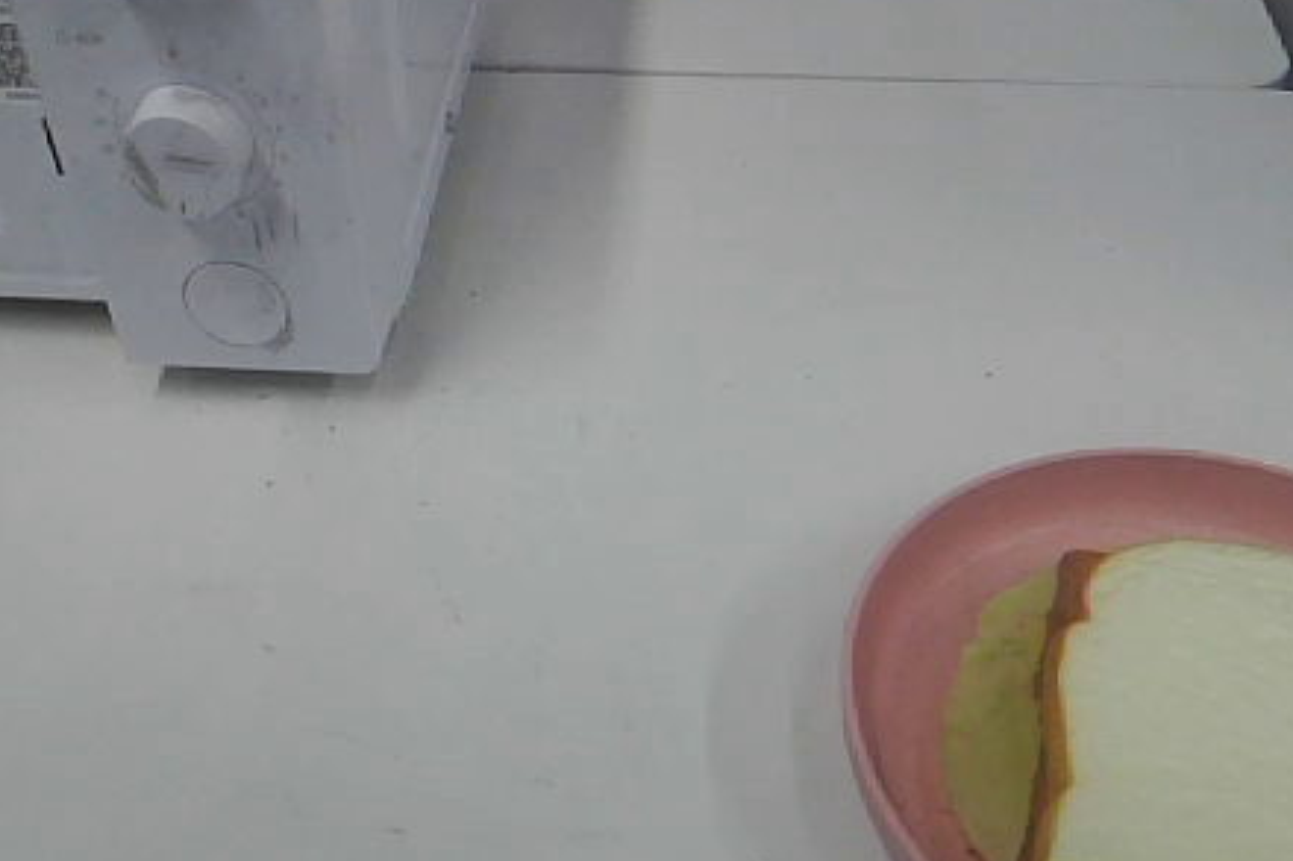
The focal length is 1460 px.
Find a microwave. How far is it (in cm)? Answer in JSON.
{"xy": [198, 145], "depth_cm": 44.1}
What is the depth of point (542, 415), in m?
0.54
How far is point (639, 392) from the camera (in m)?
0.54
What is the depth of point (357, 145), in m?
0.47
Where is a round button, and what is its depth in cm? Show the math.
Position in the image: (236, 307)
Endpoints: (186, 304), (286, 304)
Span in the image = 286 - 186 = 100 px
Real span ≈ 3.5 cm
Distance from the camera = focal length × real span / span in the image = 1460 × 3.5 / 100 = 51.1 cm
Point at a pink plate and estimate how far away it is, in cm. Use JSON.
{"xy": [1006, 527], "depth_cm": 47.0}
